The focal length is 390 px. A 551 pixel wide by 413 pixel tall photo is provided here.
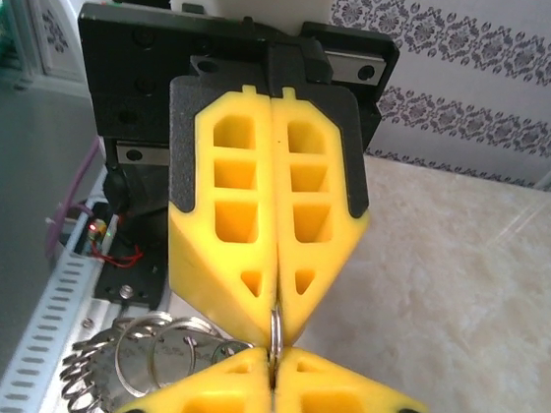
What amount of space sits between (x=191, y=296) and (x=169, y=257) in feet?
0.040

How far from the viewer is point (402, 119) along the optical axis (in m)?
0.726

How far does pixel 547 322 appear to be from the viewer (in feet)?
1.738

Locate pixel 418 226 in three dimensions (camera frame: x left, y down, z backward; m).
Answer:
(-0.223, 0.032, -0.603)

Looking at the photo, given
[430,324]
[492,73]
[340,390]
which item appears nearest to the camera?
[340,390]

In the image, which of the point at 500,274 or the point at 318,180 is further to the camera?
the point at 500,274

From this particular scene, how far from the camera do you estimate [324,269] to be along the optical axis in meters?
0.092

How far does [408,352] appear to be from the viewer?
1.472 ft

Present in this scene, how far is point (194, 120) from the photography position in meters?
0.097

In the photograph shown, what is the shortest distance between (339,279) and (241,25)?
417 millimetres

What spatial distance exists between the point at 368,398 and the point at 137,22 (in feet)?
0.355

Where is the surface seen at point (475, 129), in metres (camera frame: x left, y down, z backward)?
(-0.380, -0.146, -0.740)

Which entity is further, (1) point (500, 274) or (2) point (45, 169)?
(1) point (500, 274)

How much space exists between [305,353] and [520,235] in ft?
2.270

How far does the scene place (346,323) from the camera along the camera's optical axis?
45.7cm

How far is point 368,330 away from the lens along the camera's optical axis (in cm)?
45.7

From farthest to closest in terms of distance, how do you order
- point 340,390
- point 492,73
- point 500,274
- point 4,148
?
point 492,73 > point 500,274 > point 4,148 > point 340,390

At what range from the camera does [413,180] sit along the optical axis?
683 mm

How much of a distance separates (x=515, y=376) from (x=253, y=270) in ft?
1.680

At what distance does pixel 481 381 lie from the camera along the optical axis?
1.457 ft

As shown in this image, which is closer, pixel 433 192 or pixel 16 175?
pixel 16 175

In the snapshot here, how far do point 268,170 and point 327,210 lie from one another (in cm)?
1.8

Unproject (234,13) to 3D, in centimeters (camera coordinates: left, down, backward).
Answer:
(1.4, -6.6, -13.4)
